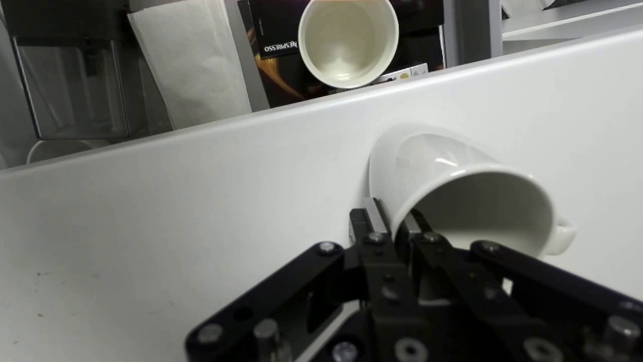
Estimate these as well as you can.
the spot at pixel x=109, y=97 or the spot at pixel x=212, y=267 farther away = The spot at pixel x=109, y=97.
distance from camera to the spot at pixel x=125, y=97 = 0.370 m.
camera depth of the spot at pixel x=575, y=294 = 0.095 m.
distance from the spot at pixel x=575, y=294 to the spot at pixel x=212, y=267 = 0.232 m.
the spot at pixel x=120, y=307 camera depth = 0.277 m.
less depth (the spot at pixel x=64, y=146 vs the spot at pixel x=313, y=264) = The spot at pixel x=313, y=264.
d(the spot at pixel x=120, y=307, the spot at pixel x=125, y=97) = 0.218 m.
